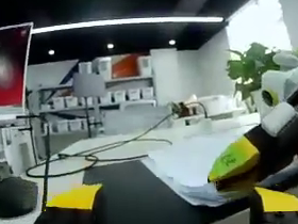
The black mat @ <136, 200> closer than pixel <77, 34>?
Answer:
yes
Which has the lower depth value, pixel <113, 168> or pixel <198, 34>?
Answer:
pixel <113, 168>
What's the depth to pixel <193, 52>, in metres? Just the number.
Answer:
5.51
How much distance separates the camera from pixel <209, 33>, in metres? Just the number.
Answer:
5.05
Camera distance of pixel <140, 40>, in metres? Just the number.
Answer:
5.39
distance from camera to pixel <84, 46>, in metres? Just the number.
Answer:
5.38
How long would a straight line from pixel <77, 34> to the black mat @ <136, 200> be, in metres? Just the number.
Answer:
5.17
